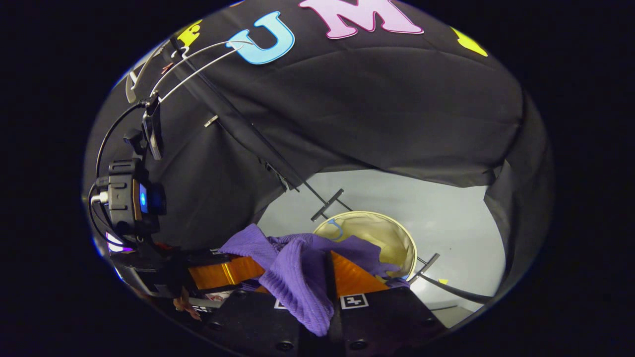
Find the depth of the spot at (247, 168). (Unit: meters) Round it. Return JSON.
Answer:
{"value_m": 1.10}
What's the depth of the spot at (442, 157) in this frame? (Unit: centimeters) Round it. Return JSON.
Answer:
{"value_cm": 62}
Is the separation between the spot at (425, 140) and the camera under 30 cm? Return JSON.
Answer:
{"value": false}
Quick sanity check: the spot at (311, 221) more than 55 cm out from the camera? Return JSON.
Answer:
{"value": true}
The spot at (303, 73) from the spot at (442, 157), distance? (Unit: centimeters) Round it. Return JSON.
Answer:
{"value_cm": 78}
